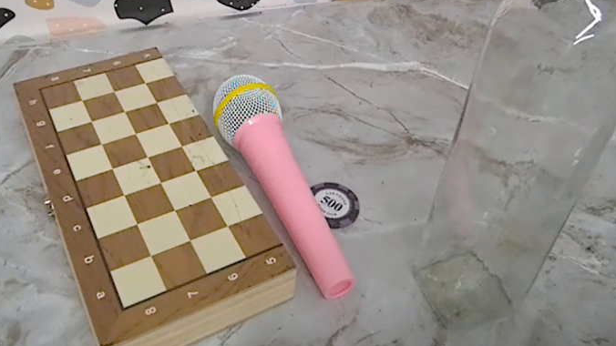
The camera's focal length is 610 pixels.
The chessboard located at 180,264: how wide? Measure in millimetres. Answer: ~118 mm
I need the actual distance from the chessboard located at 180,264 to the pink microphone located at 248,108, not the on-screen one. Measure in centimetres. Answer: ~12.6 cm
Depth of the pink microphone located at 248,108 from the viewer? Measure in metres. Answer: ~0.442 m
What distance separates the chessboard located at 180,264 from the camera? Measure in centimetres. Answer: ~36.2 cm
